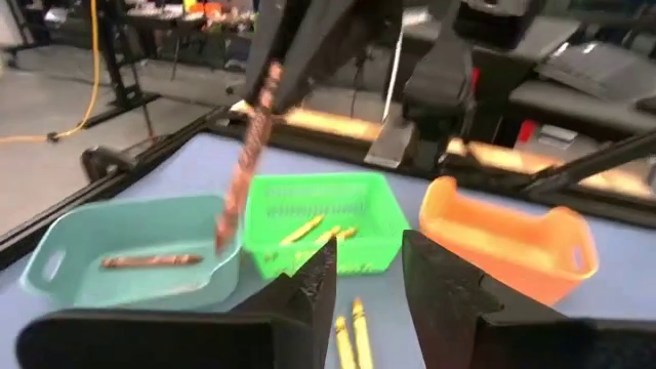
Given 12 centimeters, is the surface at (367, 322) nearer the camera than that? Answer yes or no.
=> no
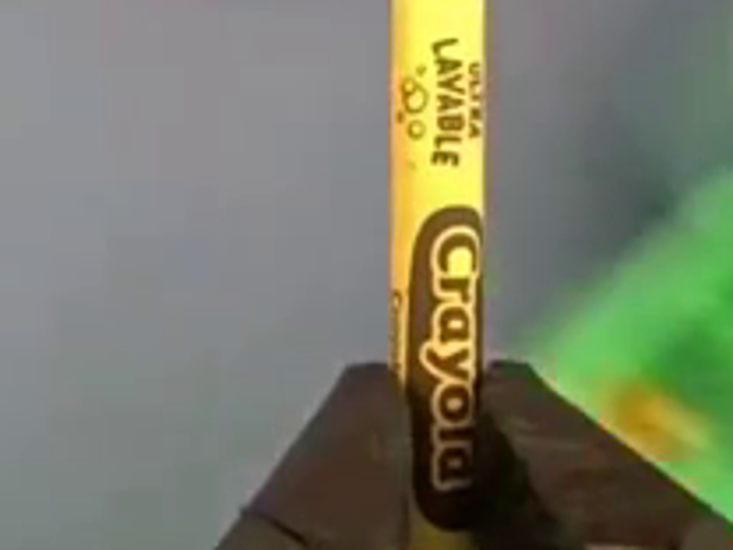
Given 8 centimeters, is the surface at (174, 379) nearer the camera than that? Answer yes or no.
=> no
